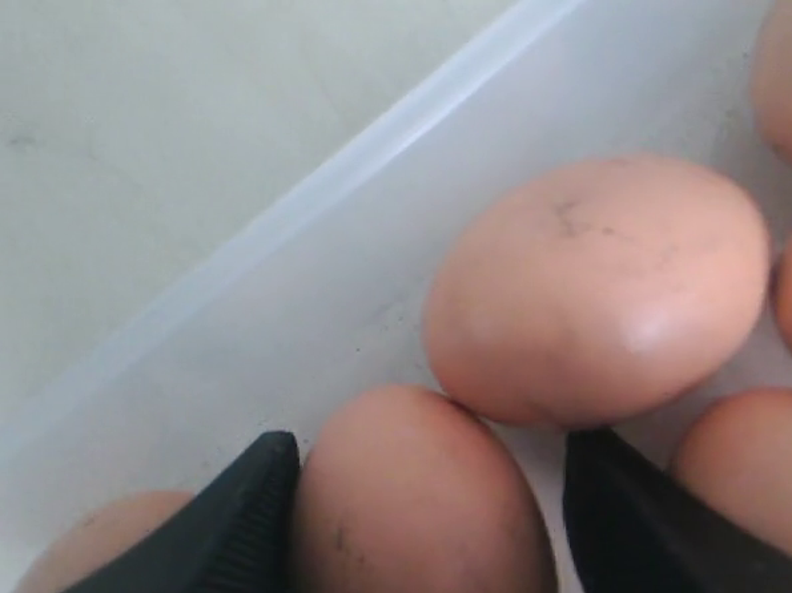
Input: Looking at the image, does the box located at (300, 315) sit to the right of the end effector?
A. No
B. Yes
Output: A. No
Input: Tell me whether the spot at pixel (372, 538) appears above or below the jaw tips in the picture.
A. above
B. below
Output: B. below
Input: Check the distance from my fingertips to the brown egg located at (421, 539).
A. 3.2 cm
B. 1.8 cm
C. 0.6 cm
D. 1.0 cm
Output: A. 3.2 cm
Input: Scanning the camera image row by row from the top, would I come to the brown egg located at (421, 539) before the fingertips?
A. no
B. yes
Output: A. no
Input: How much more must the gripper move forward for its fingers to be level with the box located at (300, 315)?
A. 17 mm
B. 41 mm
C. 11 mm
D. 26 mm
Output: B. 41 mm
